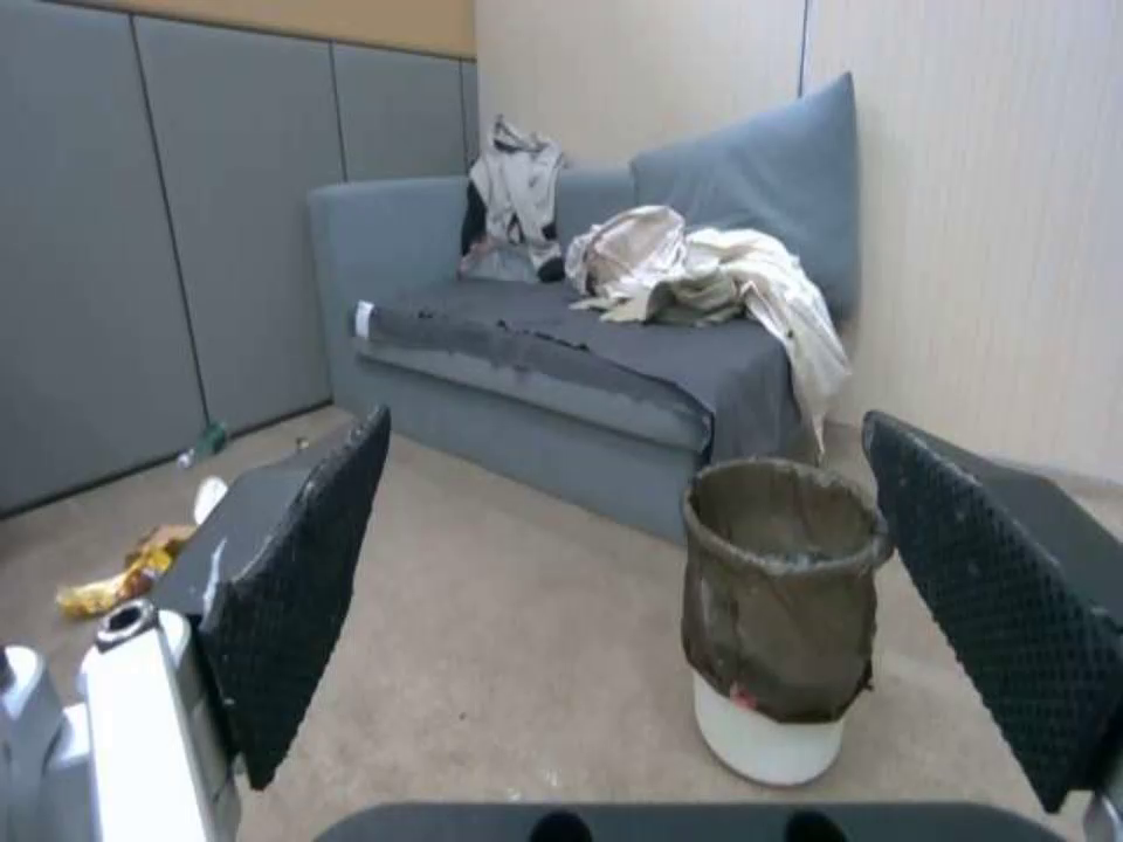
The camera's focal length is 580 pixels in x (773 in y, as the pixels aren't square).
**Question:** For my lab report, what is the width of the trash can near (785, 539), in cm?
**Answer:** 22.5 cm.

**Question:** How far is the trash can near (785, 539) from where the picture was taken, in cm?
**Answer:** 85.9 cm.

